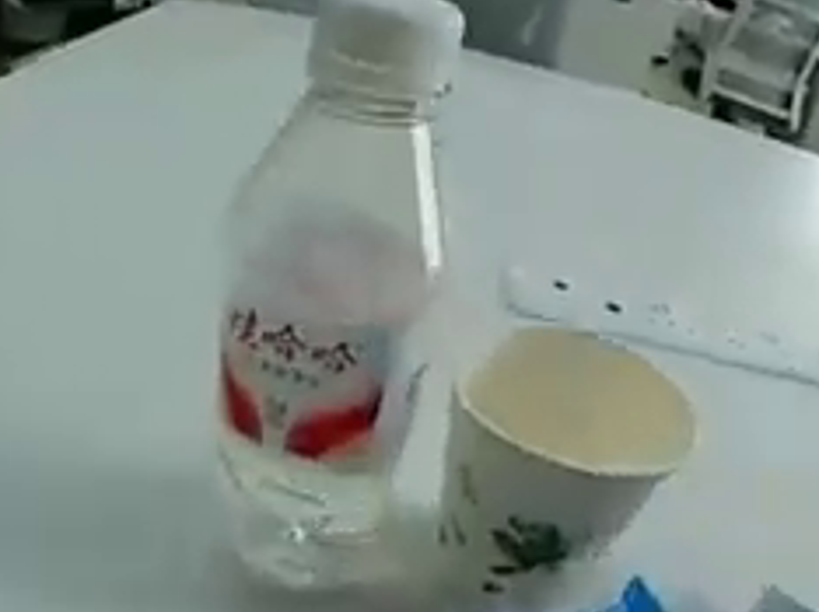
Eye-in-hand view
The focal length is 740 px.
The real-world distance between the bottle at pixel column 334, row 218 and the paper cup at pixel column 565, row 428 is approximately 10.7 cm.
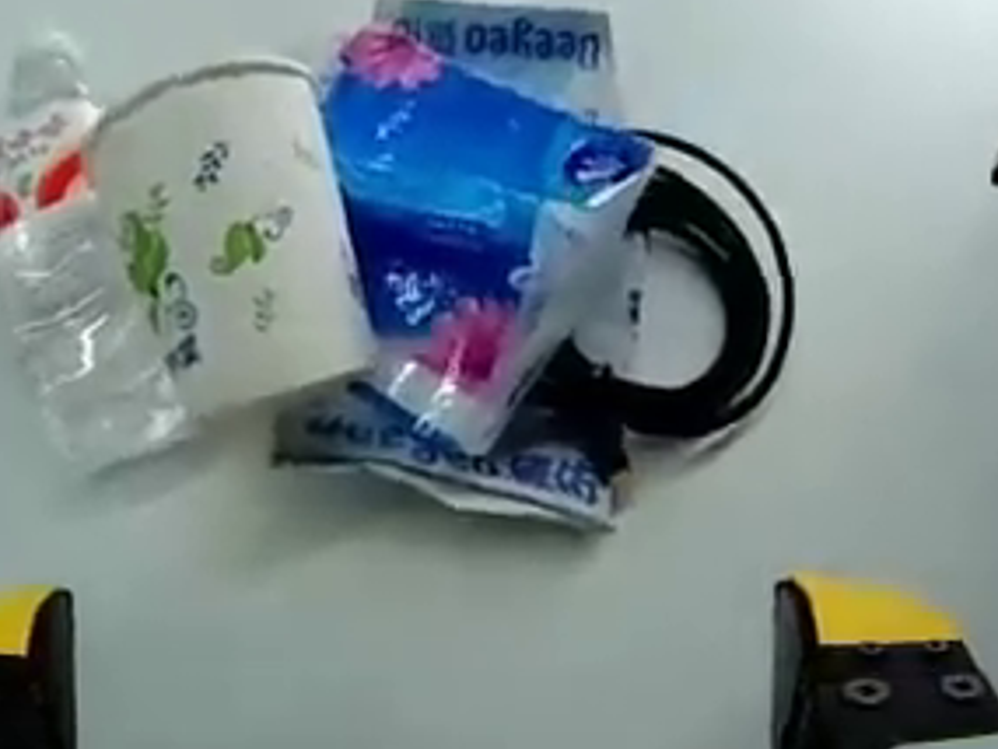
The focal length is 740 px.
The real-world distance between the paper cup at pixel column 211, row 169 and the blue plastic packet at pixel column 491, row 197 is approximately 7.0 cm.
